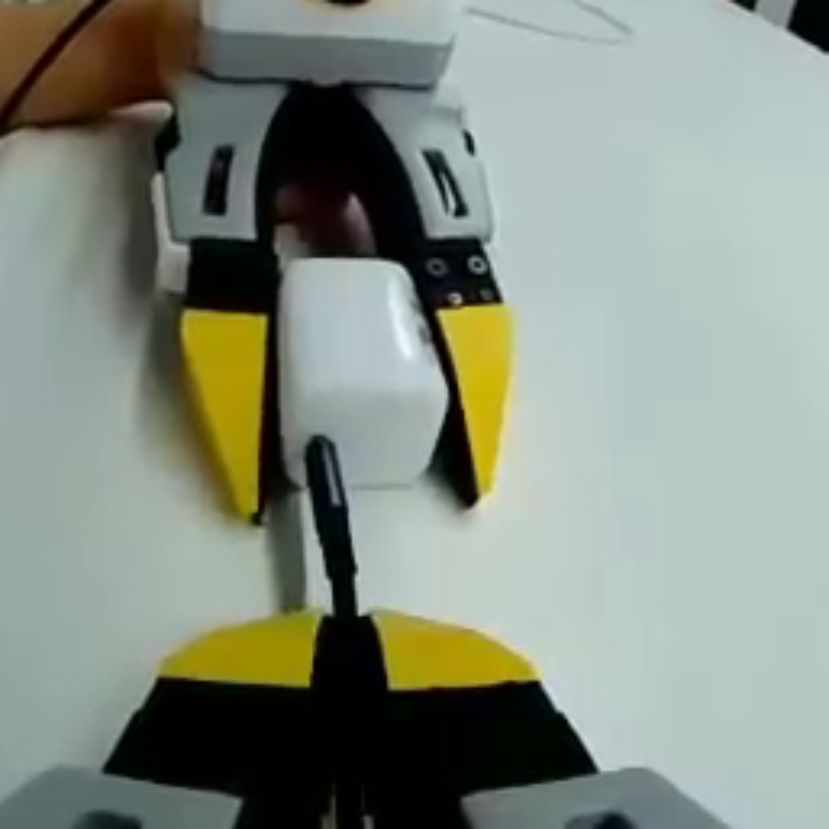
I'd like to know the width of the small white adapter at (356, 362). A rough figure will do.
4 cm.
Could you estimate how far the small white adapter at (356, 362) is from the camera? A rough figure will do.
15 cm.
